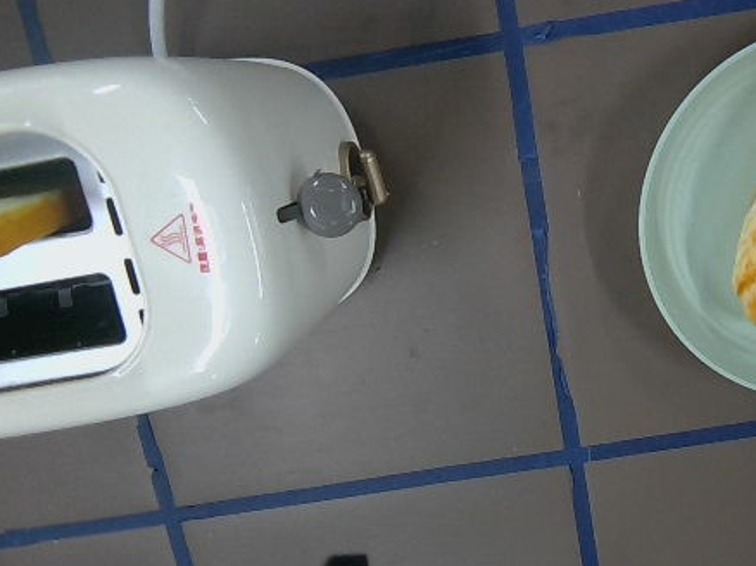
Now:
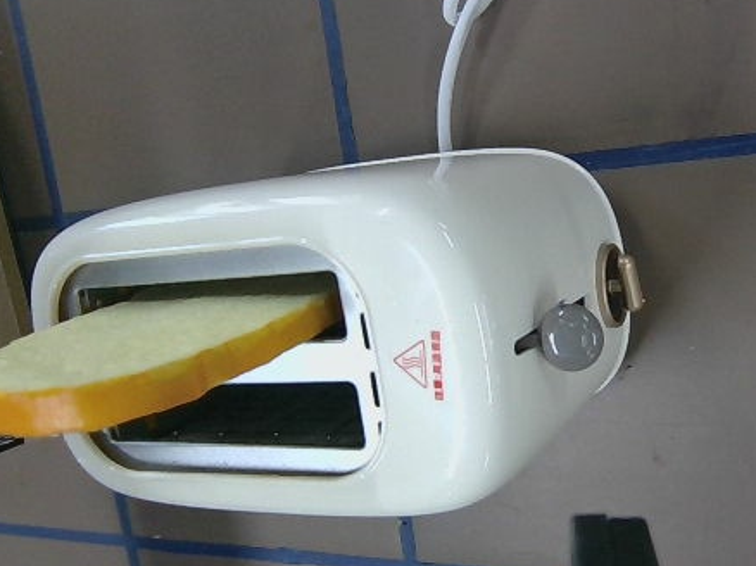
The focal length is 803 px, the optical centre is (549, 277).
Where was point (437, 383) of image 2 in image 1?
[202, 256]
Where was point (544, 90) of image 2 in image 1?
[263, 2]
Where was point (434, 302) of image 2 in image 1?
[190, 175]
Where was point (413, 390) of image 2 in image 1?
[176, 267]
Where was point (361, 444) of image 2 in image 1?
[121, 337]
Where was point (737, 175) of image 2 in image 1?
[459, 76]
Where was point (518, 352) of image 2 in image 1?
[281, 221]
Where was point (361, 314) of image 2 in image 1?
[108, 199]
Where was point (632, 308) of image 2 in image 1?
[377, 201]
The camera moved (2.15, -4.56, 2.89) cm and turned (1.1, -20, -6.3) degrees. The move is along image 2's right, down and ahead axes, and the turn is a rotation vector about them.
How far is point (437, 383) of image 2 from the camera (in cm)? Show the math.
Match in image 1: (202, 256)
Lens distortion: small
Corrected for the turn = (202, 256) rotated by (-1.1, 20, 6.3) degrees = (504, 252)
Disparity in y = 252 − 383 = -131 px
Pixels from centre = 252 − 277 = -25 px
Depth = (focal length × move down − pixels from centre × move ahead) ÷ disparity = (803 × (-4.56) − (-25) × 2.89) ÷ (-131) = (-3661.68 − (-72.25)) ÷ (-131) = -3589.43 ÷ (-131) = 27.4 cm
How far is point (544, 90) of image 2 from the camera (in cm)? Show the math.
Match in image 1: (263, 2)
Lens distortion: small
Corrected for the turn = (263, 2) rotated by (-1.1, 20, 6.3) degrees = (584, 20)
Disparity in y = 20 − 90 = -70 px
Pixels from centre = 20 − 277 = -257 px
Depth = (focal length × move down − pixels from centre × move ahead) ÷ disparity = (803 × (-4.56) − (-257) × 2.89) ÷ (-70) = (-3661.68 − (-742.73)) ÷ (-70) = -2918.95 ÷ (-70) = 41.7 cm
